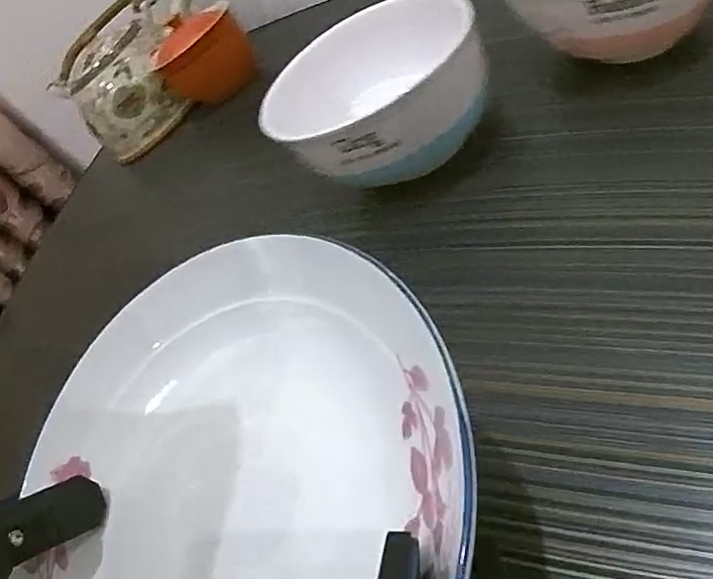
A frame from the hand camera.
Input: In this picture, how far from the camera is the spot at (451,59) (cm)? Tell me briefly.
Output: Roughly 24.5 centimetres from the viewpoint.
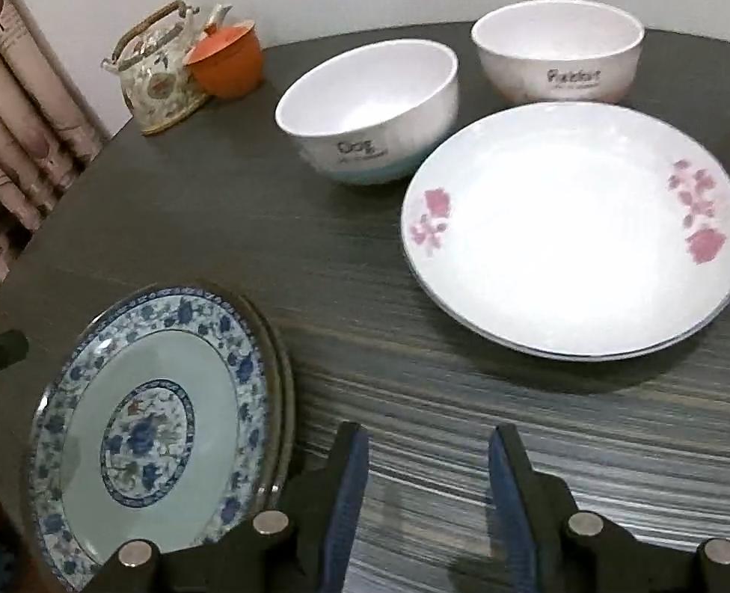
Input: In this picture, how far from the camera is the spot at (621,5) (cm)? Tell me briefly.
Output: Roughly 32.7 centimetres from the viewpoint.
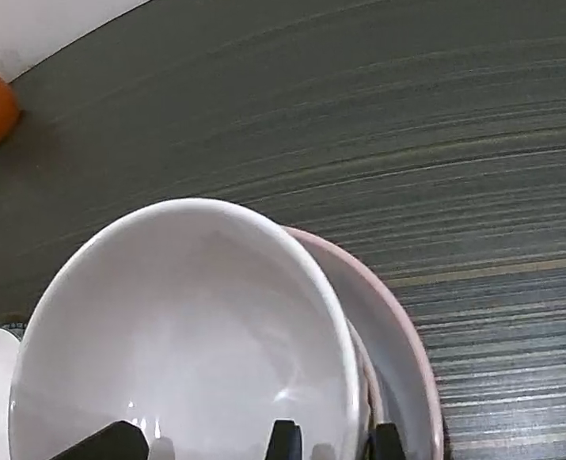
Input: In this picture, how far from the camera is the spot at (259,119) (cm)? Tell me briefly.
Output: Roughly 31.5 centimetres from the viewpoint.
